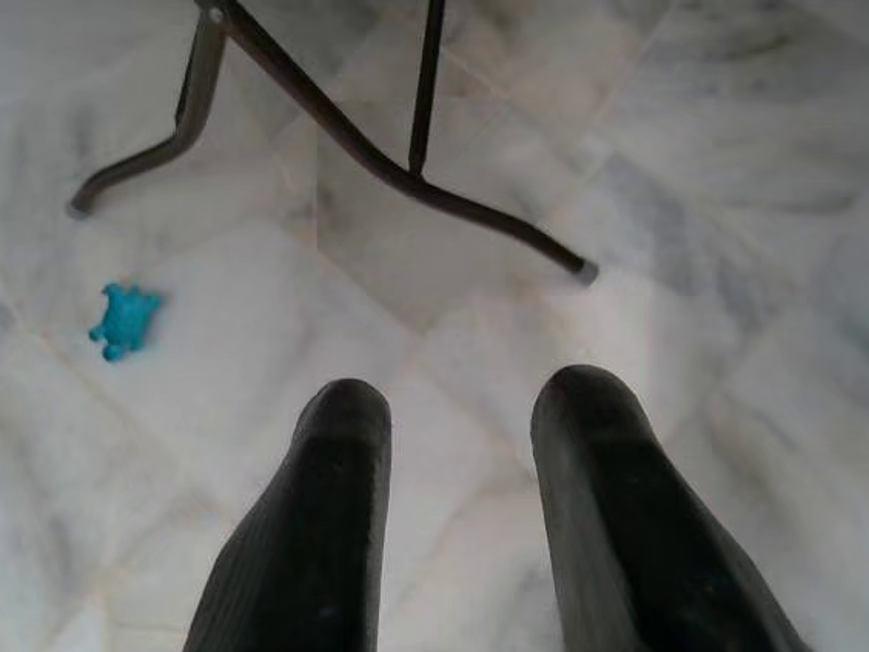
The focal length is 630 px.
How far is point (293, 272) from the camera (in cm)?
74.9
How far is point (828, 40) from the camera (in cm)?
85.3
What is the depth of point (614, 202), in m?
0.755
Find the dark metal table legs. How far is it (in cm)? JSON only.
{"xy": [376, 154], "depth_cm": 55.5}
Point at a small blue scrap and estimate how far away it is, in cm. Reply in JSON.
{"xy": [125, 318], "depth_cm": 72.6}
